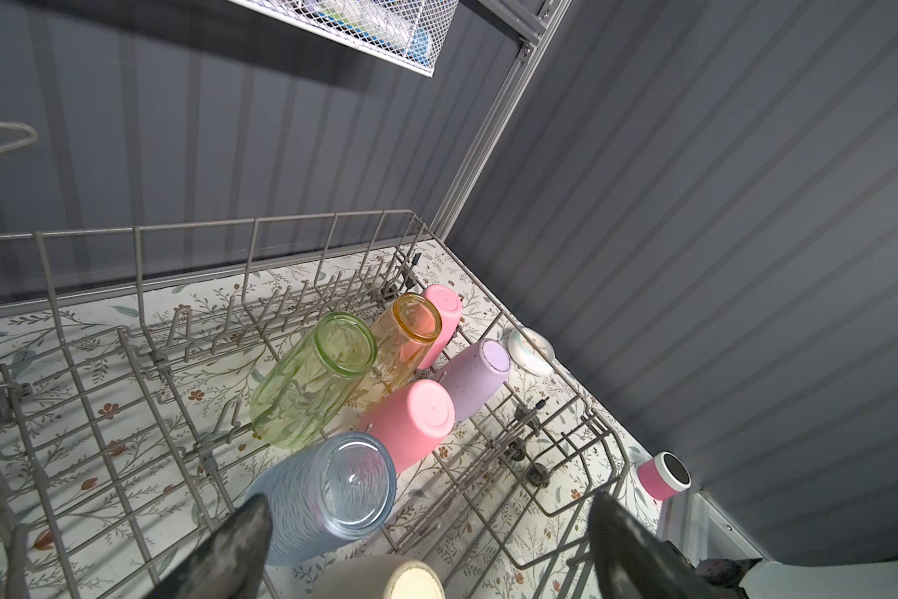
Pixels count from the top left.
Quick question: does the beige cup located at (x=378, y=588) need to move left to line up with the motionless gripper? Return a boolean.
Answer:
False
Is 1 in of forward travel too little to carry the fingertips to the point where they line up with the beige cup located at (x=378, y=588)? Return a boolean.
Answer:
True
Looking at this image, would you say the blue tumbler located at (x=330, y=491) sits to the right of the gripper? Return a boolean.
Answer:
False
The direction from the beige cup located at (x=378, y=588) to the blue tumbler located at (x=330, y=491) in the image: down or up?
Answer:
Up.
